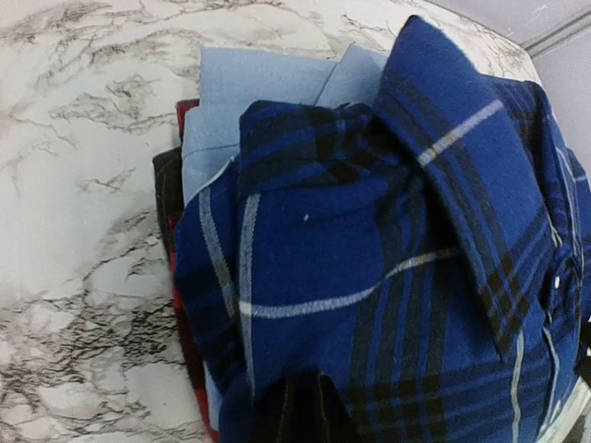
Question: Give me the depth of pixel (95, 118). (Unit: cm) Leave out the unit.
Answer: 15.5

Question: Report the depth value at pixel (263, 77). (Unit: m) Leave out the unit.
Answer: 0.131

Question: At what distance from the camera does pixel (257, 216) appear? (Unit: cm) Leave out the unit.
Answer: 7.0

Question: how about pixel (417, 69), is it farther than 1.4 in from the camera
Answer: Yes

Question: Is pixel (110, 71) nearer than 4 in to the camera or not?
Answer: No

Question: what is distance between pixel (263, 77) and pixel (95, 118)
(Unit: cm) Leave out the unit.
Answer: 11.2

